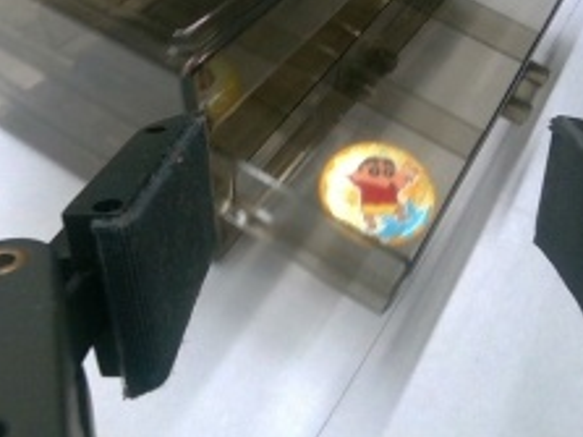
Q1. Camera distance of the point at (137, 422)? (in metres) Use a full sentence.
A1. The distance between the lens and the point at (137, 422) is 0.201 meters.

Q2. Need depth of the point at (45, 119) from the camera. (in metres) Use a full sentence.
A2. The z-distance from the camera to the point at (45, 119) is 0.230 meters.

Q3. The point at (228, 365) or the point at (385, 111): which one is farther away from the camera? Use a full sentence.
A3. Out of the point at (228, 365) and the point at (385, 111), the one further from the camera is the point at (385, 111).

Q4. please estimate depth for the point at (458, 325)
(in metres) Use a full sentence.
A4. Seen from the camera, the point at (458, 325) lies at a depth of 0.222 meters.

